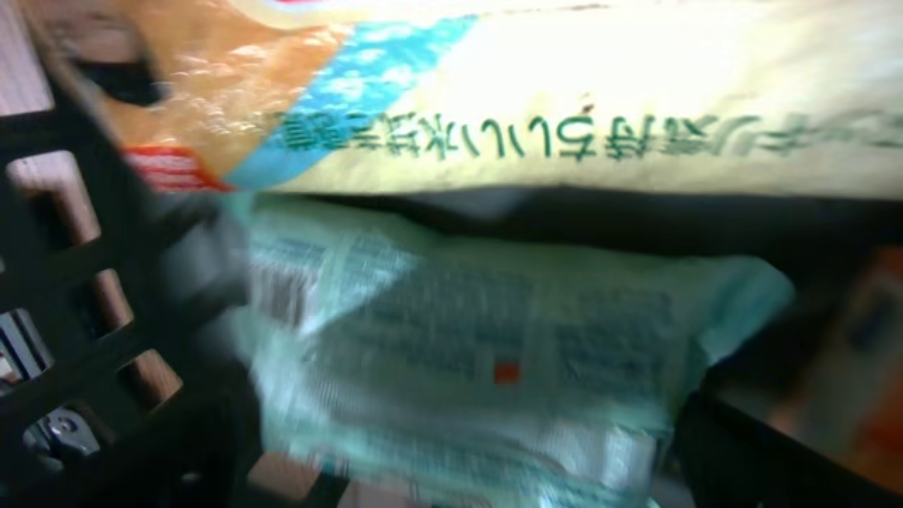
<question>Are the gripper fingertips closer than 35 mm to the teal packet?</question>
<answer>yes</answer>
